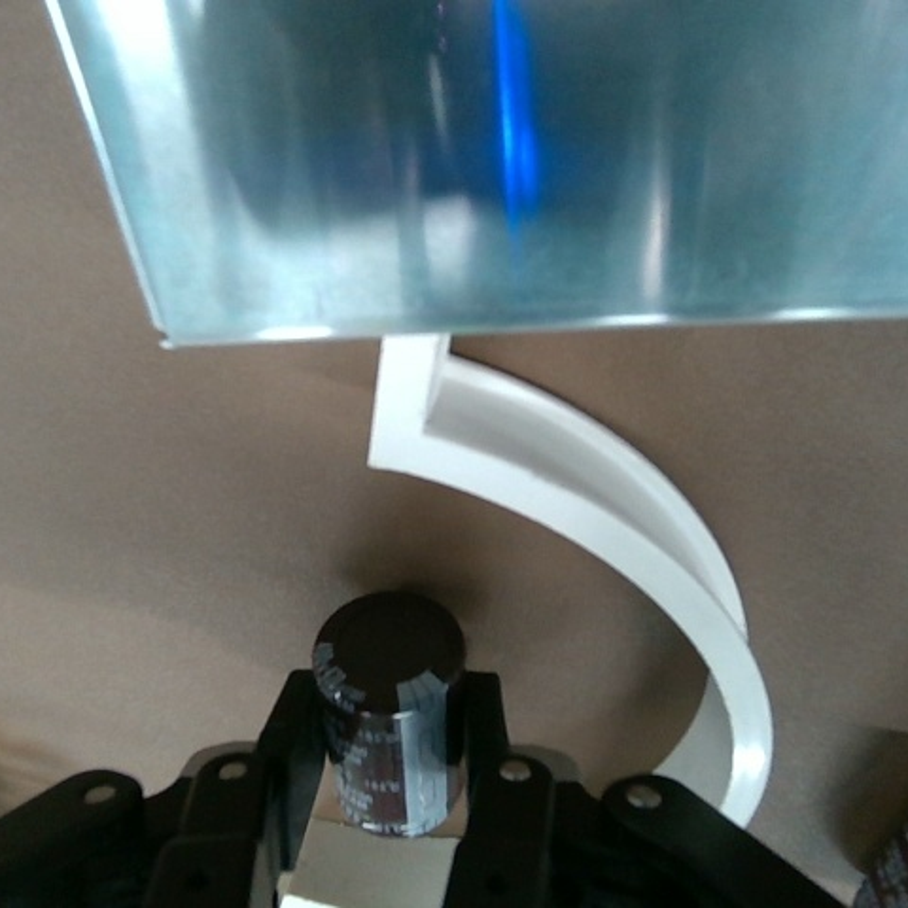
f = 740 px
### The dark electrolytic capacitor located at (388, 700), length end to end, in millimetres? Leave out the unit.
50

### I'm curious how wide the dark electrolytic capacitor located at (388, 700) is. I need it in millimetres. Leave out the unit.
23

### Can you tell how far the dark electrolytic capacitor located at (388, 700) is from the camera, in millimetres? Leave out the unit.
133

